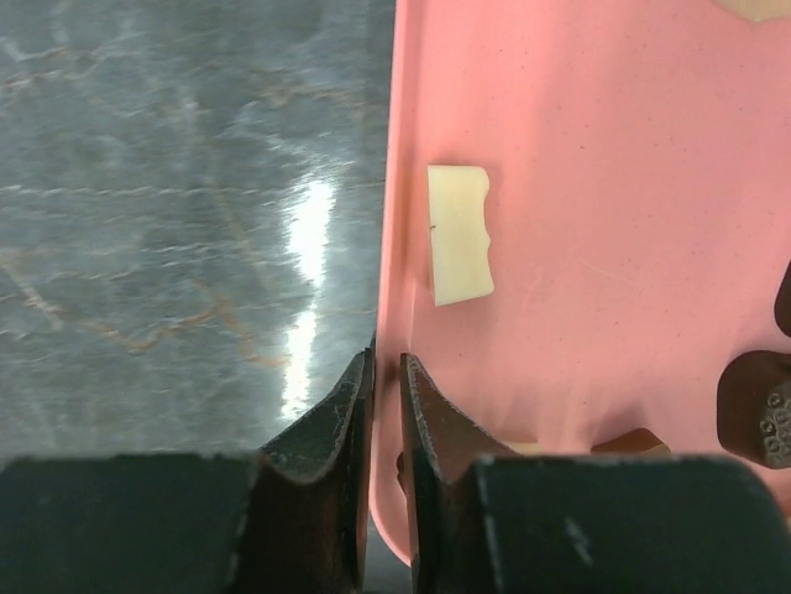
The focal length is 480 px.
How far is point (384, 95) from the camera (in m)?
0.14
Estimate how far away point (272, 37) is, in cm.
13.7
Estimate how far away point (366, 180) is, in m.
0.14
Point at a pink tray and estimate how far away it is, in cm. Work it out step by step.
Pixel: (627, 124)
Edges: (382, 280), (780, 280)
Apparent span = 780 − 382 = 398 px
Real span ≈ 11.9 cm
Distance = focal length × real span / apparent span = 480 × 11.9 / 398 = 14.4 cm
